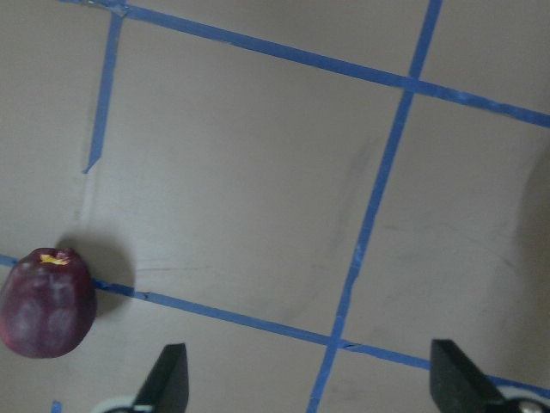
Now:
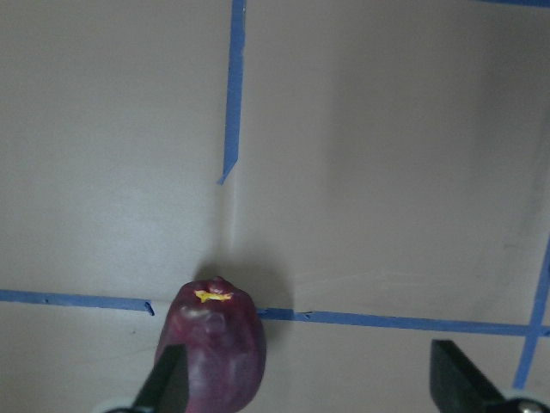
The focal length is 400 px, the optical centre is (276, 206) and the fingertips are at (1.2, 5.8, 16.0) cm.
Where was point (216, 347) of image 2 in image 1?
[38, 299]
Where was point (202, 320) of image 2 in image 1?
[33, 275]
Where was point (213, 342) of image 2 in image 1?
[37, 294]
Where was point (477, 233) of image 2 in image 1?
[291, 251]
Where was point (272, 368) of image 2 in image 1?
[104, 333]
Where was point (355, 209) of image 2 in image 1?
[193, 213]
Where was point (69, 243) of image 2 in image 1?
out of view
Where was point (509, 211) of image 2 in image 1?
[317, 237]
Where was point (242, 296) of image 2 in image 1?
[79, 265]
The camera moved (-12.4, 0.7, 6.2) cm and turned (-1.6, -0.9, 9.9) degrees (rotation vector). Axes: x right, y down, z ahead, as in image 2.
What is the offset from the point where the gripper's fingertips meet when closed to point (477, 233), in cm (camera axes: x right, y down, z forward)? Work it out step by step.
In image 1: (291, 251)
Lens distortion: small
Corrected for the turn = (291, 251) rotated by (1.6, 0.9, -9.9) degrees = (304, 236)
Parallax in x = 304 - 477 = -173 px
Pixels from centre = 304 - 276 = 28 px
Depth = (focal length * move right - pixels from centre * move ahead) / parallax = (400 * (-12.4) - 28 * 6.2) / (-173) = (-4960 - 173.6) / (-173) = -5133.6 / (-173) = 29.7 cm
Right of the camera = (x - centre x) * depth / focal length = (477 - 276) * 29.7 / 400 = 14.9 cm
Down from the camera = (y - centre y) * depth / focal length = (233 - 206) * 29.7 / 400 = 2.0 cm
From the fingertips = (right, down, depth) - fingertips = (14.9, 2.0, 29.7) - (1.2, 5.8, 16.0) = (13.7, -3.8, 13.7) cm
Between the fingers? no
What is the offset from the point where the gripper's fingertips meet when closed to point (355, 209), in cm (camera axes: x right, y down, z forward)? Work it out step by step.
In image 1: (193, 213)
Lens distortion: small
Corrected for the turn = (193, 213) rotated by (1.6, 0.9, -9.9) degrees = (201, 215)
Parallax in x = 201 - 355 = -154 px
Pixels from centre = 201 - 276 = -75 px
Depth = (focal length * move right - pixels from centre * move ahead) / parallax = (400 * (-12.4) - (-75) * 6.2) / (-154) = (-4960 - (-465)) / (-154) = -4495 / (-154) = 29.2 cm
Right of the camera = (x - centre x) * depth / focal length = (355 - 276) * 29.2 / 400 = 5.8 cm
Down from the camera = (y - centre y) * depth / focal length = (209 - 206) * 29.2 / 400 = 0.2 cm
From the fingertips = (right, down, depth) - fingertips = (5.8, 0.2, 29.2) - (1.2, 5.8, 16.0) = (4.6, -5.6, 13.2) cm
Between the fingers? no
